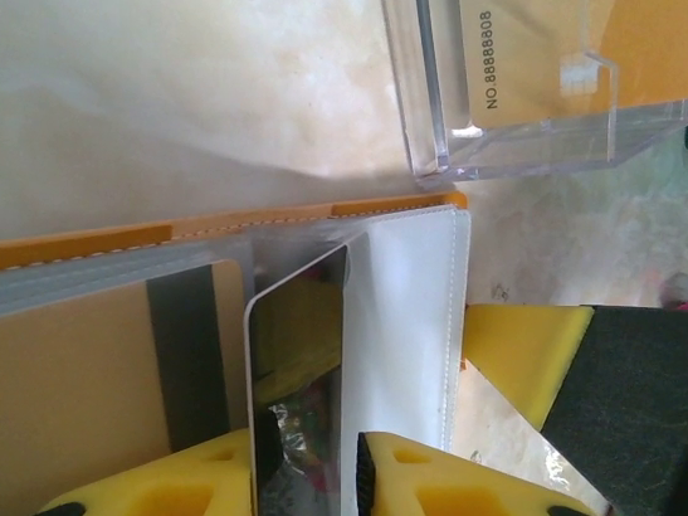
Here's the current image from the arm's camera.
If the tan card at pixel 44,408 tows the gold card at pixel 522,30 behind it, which way is the pair heading in the image, right or left? Return JSON.
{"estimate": "left"}

Which way could the tan card at pixel 44,408 slide in the image and risk hitting the gold card at pixel 522,30, left or right? Return JSON.
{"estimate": "right"}

If two balls were rolled at equal speed straight from the camera, one to the tan card at pixel 44,408 and one to the gold card at pixel 522,30, which object would be hit later, the tan card at pixel 44,408 or the gold card at pixel 522,30? Return JSON.
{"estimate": "the gold card"}

Suppose the arm on whichever side of the frame is closer handles the single card holder at pixel 44,247. Is that the right-side arm? Return JSON.
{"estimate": "no"}

